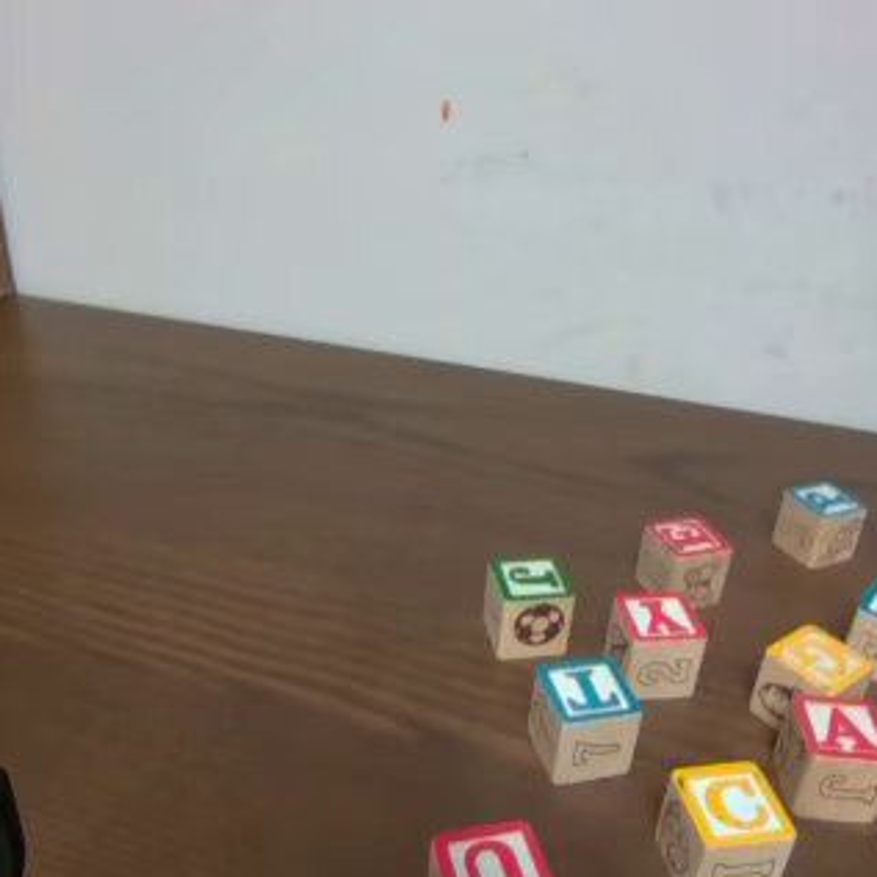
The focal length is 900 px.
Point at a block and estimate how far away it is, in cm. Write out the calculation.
Pixel: (726, 831)
Endpoints: (656, 842), (791, 826)
Apparent size = √((791 − 656)² + (842 − 826)²) = 136 px
Real size ≈ 4.3 cm
Depth = focal length × real size / apparent size = 900 × 4.3 / 136 = 28.5 cm
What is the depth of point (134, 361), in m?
0.61
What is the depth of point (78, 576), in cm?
40.4
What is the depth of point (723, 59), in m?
0.51
